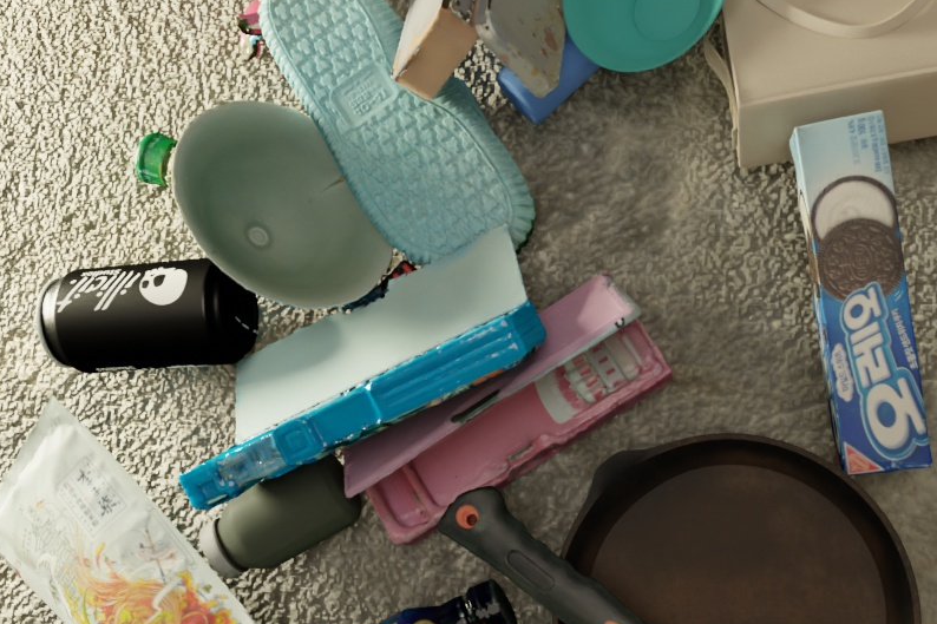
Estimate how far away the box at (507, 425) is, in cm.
73.9
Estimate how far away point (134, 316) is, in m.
0.775
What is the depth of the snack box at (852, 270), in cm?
69.6
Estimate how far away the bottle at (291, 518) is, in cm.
77.7
